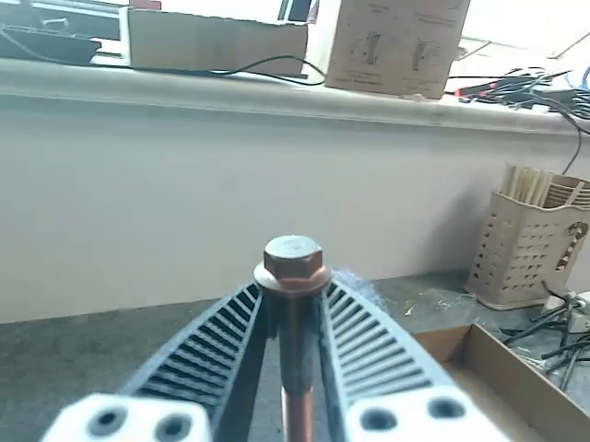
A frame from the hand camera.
Compute the depth difference, pixel [402, 167] minus pixel [116, 302]. Use a full sentence.
Answer:
Measured from the camera, pixel [402, 167] sits behind pixel [116, 302] by 9 cm.
Work out how far pixel [350, 44] is from the camera's viewpoint. Tell me briefly.
Answer:
The distance between the lens and pixel [350, 44] is 52 cm.
Is the camera more than 30 cm away from pixel [462, 311]? (yes/no)
Answer:
yes
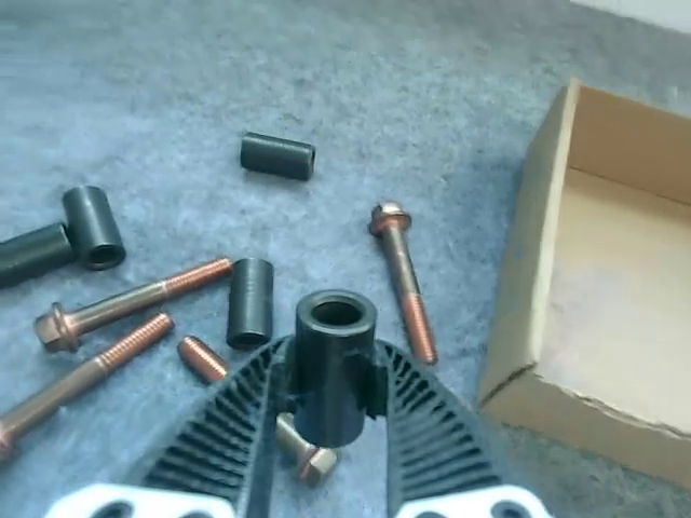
Compute the depth difference, pixel [490, 248] minus the short black cylindrical sleeve at [333, 378]. Use a full sentence.
Answer:
Measured from the camera, pixel [490, 248] sits behind the short black cylindrical sleeve at [333, 378] by 13 cm.
Work out how far pixel [653, 340] is from the camera's viewpoint. Tell me briefly.
Answer:
The distance between the lens and pixel [653, 340] is 22 cm.
Is the camera more than 7.5 cm away from the box wall at [529, 281]? (yes/no)
Answer:
yes
